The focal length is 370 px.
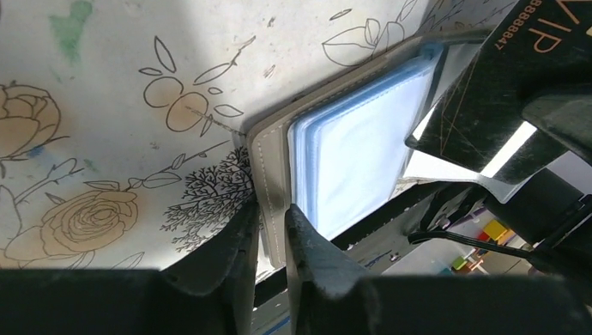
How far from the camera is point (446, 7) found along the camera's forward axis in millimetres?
138

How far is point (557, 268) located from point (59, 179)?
35.8 centimetres

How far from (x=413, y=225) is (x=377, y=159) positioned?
18.1cm

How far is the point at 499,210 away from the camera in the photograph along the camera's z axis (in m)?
0.352

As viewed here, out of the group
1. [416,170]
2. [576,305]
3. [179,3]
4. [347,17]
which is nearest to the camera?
[576,305]

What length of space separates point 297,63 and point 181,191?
5.4cm

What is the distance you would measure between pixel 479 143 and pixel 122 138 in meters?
0.138

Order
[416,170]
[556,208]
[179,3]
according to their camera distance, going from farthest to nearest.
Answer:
[556,208] → [416,170] → [179,3]

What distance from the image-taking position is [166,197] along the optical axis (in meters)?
0.114

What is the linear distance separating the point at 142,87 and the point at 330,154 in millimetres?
75

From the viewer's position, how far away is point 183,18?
0.079 meters

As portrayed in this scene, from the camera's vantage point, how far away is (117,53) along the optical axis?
0.075 metres

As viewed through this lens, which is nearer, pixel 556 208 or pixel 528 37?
pixel 528 37

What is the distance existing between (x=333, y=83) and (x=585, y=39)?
0.075m

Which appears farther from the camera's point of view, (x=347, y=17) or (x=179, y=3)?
(x=347, y=17)

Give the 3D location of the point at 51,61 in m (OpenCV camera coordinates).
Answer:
(-0.047, -0.020, 0.068)

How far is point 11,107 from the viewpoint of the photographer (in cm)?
6.9

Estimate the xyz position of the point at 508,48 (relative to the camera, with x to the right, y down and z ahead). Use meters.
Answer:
(0.069, -0.039, 0.123)

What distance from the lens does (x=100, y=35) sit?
2.78 inches

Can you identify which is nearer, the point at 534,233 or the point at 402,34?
the point at 402,34

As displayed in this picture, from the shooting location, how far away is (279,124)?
0.120 metres

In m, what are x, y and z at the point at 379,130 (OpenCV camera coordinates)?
(0.033, -0.015, 0.150)

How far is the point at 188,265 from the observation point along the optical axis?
0.081 metres
